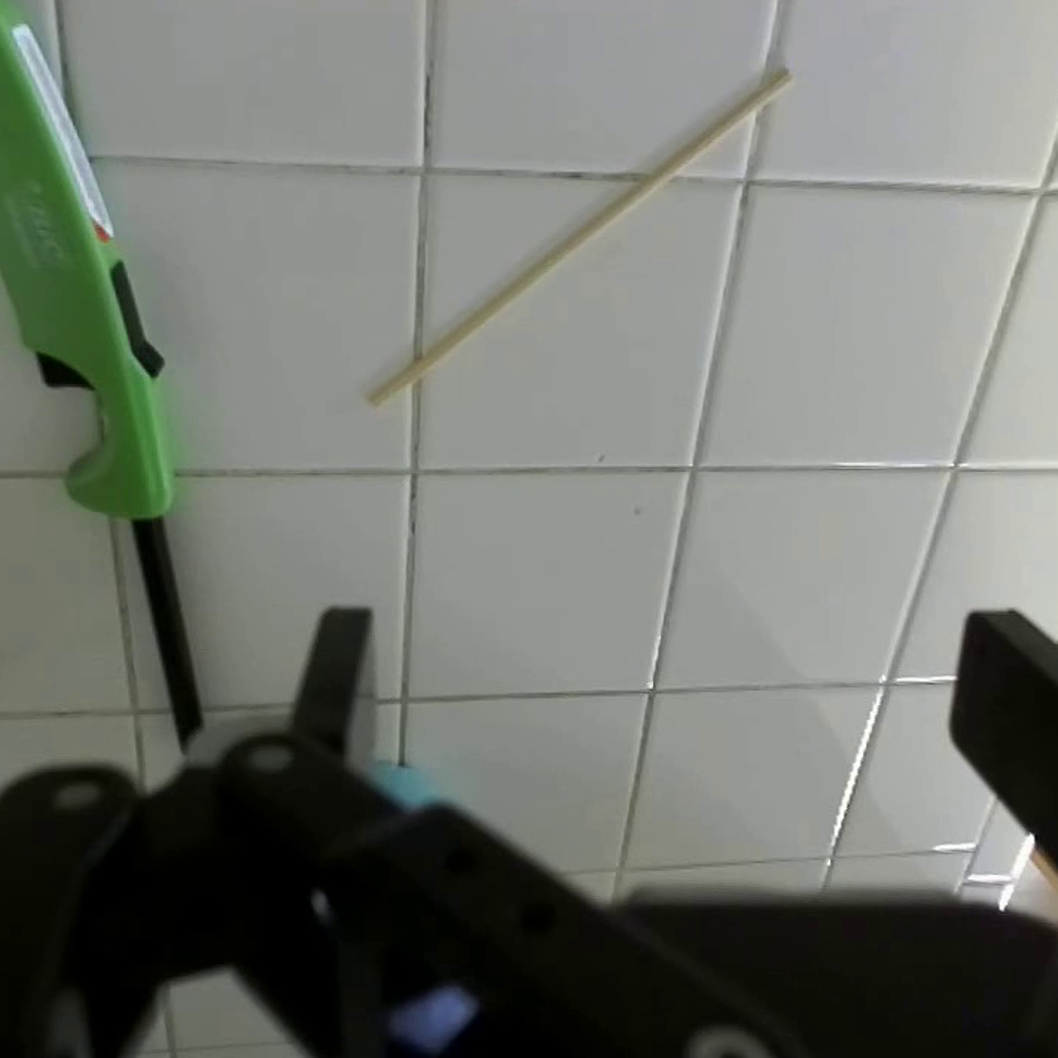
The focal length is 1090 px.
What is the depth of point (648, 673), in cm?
48.5
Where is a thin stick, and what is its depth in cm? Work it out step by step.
Location: (762, 94)
Edges: (372, 403), (788, 73)
Apparent size = sqrt((788 - 372)**2 + (403 - 73)**2) = 531 px
Real size ~ 18.1 cm
Distance from the camera = focal length * real size / apparent size = 1090 * 18.1 / 531 = 37.2 cm
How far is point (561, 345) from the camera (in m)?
0.402
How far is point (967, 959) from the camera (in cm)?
8.9
